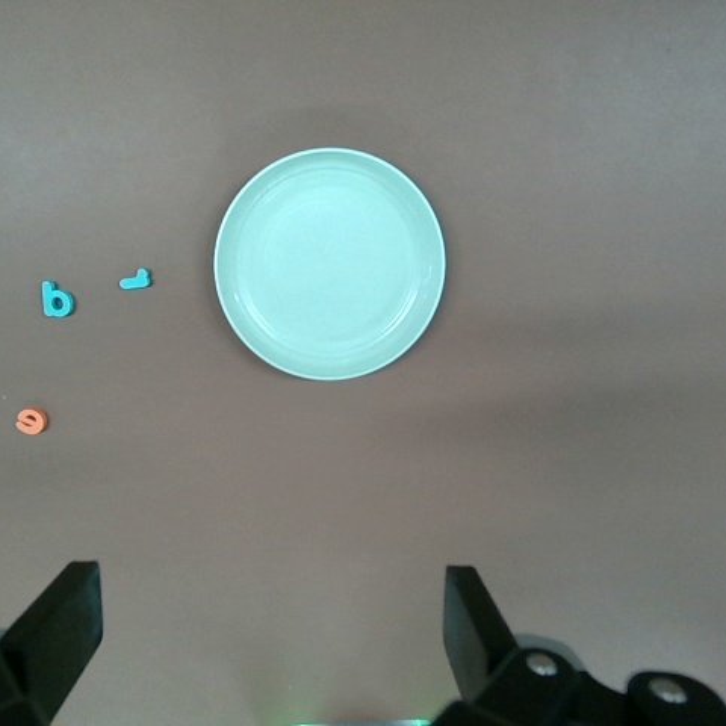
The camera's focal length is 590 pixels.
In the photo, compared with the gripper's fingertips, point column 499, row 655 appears lower.
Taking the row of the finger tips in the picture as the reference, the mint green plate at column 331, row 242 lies above it.
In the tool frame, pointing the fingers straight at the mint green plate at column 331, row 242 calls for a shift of 28 mm right and 126 mm up.
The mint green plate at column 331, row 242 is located 392 mm from the end effector's fingertips.
